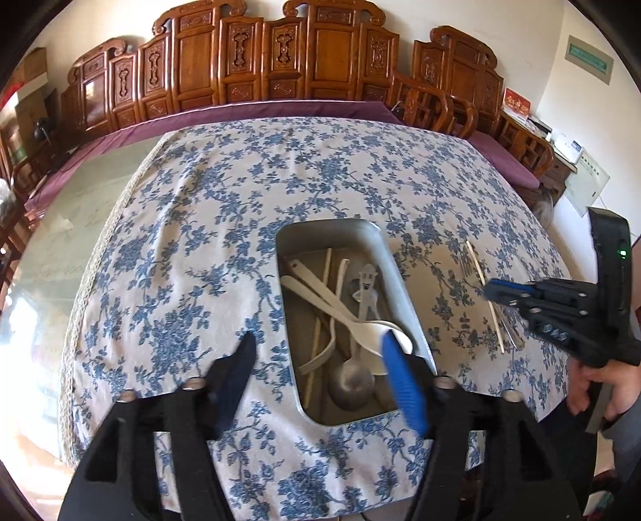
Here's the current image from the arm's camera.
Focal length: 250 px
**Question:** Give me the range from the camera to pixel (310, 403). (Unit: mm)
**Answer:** around 214 mm

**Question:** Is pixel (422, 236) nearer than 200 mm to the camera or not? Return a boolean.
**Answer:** false

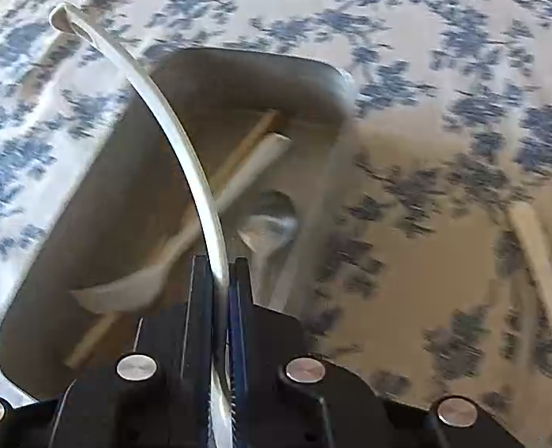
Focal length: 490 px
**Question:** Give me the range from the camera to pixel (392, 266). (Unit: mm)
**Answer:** around 246 mm

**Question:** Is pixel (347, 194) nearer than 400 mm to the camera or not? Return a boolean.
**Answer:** true

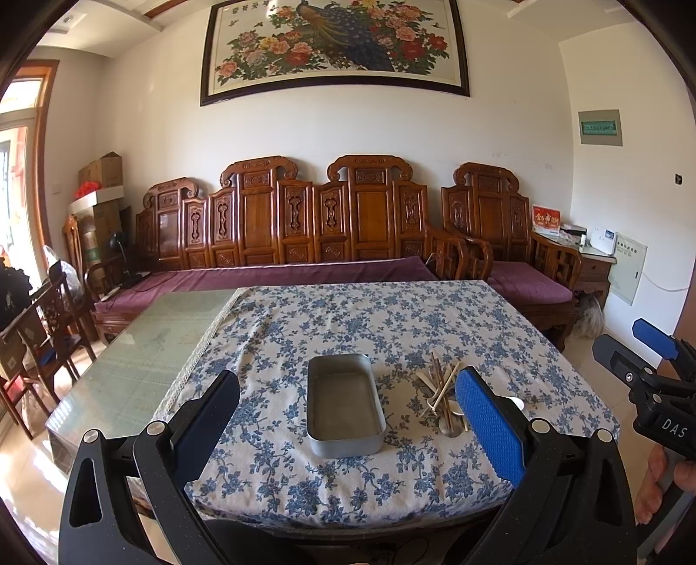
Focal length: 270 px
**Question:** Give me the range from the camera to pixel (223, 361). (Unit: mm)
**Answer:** around 592 mm

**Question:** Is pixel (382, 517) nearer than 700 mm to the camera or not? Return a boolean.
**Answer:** true

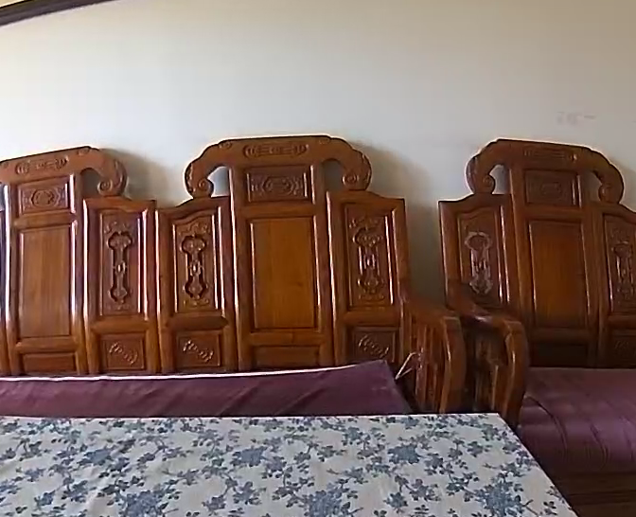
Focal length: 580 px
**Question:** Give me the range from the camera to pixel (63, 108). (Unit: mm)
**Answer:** around 1671 mm

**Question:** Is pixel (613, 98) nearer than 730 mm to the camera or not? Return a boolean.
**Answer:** false

